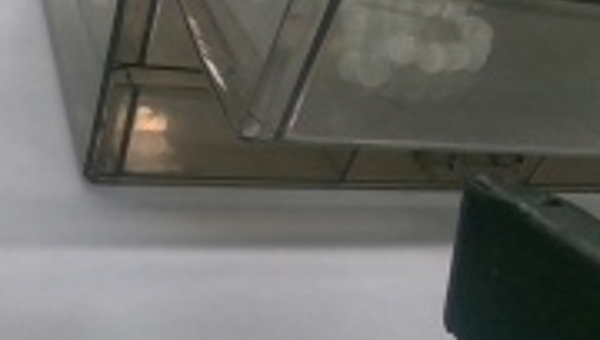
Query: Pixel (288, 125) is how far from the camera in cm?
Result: 12.3
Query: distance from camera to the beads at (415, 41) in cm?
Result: 12.1
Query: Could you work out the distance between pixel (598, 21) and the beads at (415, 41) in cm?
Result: 3.4
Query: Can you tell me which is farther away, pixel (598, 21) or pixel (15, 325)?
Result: pixel (15, 325)
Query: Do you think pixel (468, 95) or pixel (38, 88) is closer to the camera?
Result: pixel (468, 95)
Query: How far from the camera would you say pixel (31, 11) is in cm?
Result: 27.7
